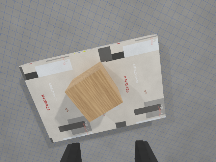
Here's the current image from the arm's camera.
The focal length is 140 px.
[INFO] extra camera distance the book at <124, 70> compared to the block at <94, 92> (cm): 4.4
[INFO] pixel <198, 148> distance from viewpoint (cm): 28.3
[INFO] farther object (pixel <152, 26> | pixel <14, 130>): pixel <14, 130>
[INFO] sensor-to-pixel <55, 20> distance (cm): 19.5
